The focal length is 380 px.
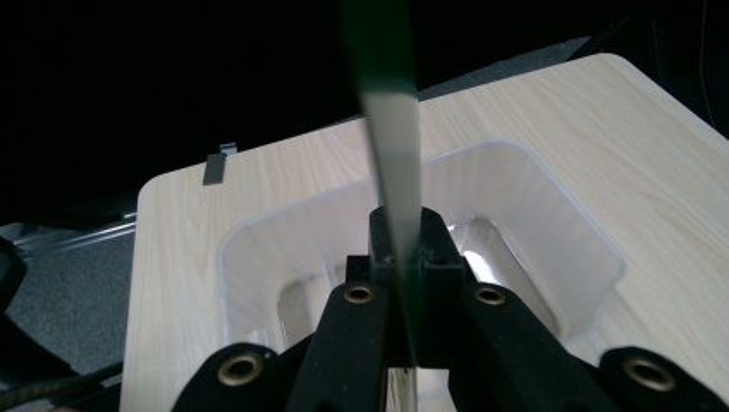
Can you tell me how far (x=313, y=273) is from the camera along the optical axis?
32.8 centimetres

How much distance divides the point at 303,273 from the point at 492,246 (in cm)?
16.8

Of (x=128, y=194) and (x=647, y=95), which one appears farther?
(x=128, y=194)

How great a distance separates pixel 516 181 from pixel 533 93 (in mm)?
204

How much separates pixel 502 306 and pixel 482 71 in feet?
4.506

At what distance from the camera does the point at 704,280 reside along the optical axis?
0.975 feet

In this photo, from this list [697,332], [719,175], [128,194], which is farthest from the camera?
[128,194]

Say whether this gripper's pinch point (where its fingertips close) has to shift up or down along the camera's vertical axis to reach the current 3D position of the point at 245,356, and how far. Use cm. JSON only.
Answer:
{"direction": "down", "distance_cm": 1.7}

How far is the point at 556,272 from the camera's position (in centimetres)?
28.4

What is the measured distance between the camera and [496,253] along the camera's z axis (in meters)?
0.327

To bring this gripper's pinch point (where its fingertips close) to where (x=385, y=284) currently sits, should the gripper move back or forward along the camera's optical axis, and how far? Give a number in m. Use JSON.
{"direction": "back", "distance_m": 0.033}

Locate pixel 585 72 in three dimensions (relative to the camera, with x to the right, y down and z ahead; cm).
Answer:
(26.9, -16.2, 45.2)

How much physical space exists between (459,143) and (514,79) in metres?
0.130

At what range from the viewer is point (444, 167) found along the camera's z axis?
28.7 centimetres

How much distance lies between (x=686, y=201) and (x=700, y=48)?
101.6cm

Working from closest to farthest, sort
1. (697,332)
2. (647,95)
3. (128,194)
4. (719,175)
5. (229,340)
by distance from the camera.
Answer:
1. (229,340)
2. (697,332)
3. (719,175)
4. (647,95)
5. (128,194)

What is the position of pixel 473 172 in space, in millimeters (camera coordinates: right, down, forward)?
(89, -27, 302)

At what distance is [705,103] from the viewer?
107.5 cm

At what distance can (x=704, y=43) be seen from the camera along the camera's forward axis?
3.302ft

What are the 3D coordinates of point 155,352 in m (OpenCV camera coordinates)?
(-0.172, 0.121, 0.306)

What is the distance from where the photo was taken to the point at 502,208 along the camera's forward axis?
32.5 centimetres

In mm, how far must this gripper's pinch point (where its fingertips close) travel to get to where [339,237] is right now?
195

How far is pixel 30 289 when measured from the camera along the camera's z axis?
1.078 m

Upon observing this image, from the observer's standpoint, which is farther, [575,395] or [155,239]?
[155,239]

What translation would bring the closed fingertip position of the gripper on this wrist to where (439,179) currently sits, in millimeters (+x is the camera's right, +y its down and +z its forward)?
(51, -28, 183)

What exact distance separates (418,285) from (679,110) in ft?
1.573

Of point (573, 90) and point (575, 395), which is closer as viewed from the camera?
point (575, 395)
